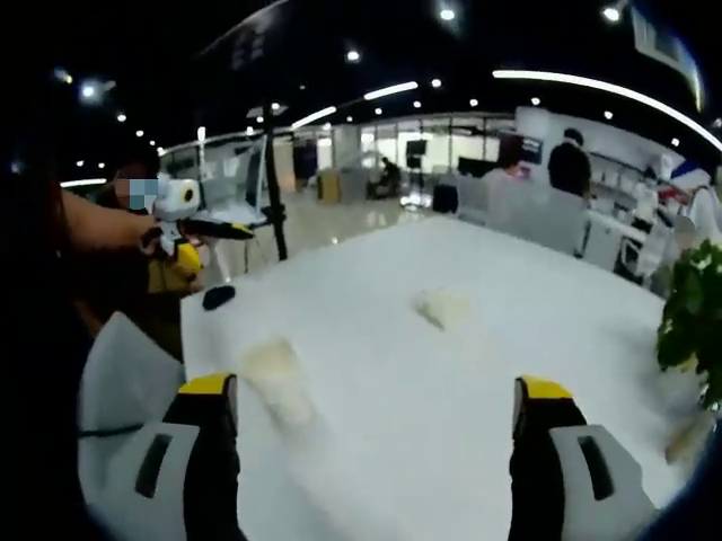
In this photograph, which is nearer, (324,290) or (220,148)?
(324,290)

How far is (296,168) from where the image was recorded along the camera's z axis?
5.561 metres

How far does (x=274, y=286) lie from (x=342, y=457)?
1.519ft

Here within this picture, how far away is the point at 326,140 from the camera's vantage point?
17.455 ft

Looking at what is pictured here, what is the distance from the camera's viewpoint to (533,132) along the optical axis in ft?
11.022

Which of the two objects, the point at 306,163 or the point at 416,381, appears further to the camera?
the point at 306,163

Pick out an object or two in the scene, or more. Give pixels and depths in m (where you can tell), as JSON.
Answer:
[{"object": "plant", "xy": [694, 310]}, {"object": "tripod", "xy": [271, 182], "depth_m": 0.723}, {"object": "upright cup", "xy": [278, 378], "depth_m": 0.211}]

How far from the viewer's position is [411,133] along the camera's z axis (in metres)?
5.107

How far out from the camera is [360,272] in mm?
648

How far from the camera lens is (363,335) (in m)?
0.425

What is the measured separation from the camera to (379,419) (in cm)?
27.0

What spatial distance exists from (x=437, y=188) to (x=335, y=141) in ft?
9.725

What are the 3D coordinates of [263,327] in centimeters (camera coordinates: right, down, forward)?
(-22.2, 10.8, 44.0)

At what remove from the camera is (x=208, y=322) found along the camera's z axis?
0.440 metres

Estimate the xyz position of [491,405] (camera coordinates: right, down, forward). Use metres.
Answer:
(0.167, 0.186, 0.272)

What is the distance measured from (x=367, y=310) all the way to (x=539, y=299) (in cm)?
43.2

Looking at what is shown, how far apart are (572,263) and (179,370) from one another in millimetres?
1218
